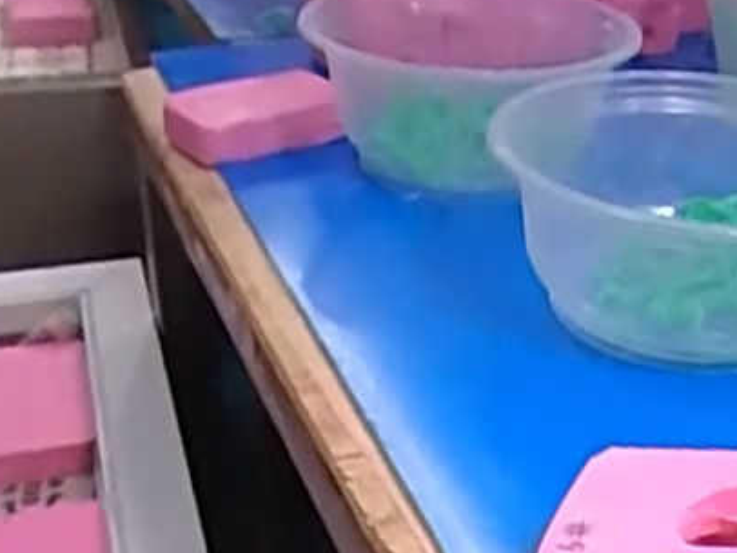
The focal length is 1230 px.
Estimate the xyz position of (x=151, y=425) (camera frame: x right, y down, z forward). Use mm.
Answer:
(-106, 73, 620)

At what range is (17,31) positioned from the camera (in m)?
1.082

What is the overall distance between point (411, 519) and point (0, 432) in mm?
439

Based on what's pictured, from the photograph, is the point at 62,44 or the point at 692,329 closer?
the point at 692,329

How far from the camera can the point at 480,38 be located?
566mm

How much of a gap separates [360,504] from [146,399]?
0.327 metres

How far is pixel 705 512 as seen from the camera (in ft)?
0.869

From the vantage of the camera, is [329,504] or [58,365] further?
[58,365]

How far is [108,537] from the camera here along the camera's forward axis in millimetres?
565

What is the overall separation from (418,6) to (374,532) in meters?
0.287

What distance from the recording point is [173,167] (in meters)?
0.535

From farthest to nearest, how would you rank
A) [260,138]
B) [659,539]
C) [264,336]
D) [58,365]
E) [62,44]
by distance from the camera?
[62,44]
[58,365]
[260,138]
[264,336]
[659,539]

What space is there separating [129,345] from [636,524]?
45.5 cm

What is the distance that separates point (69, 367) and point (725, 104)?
1.392 feet

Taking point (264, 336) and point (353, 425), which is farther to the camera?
point (264, 336)

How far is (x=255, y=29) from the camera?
0.688m

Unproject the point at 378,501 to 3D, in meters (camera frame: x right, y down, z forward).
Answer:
(0.003, 0.059, 0.327)

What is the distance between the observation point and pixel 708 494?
26.6cm

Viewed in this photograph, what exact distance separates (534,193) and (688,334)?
66 mm

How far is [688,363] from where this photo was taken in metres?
0.378

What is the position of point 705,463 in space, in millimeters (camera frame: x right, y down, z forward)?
(77, 43, 278)

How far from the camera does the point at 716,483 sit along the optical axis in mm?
271

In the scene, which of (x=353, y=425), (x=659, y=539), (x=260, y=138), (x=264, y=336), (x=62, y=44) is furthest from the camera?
(x=62, y=44)
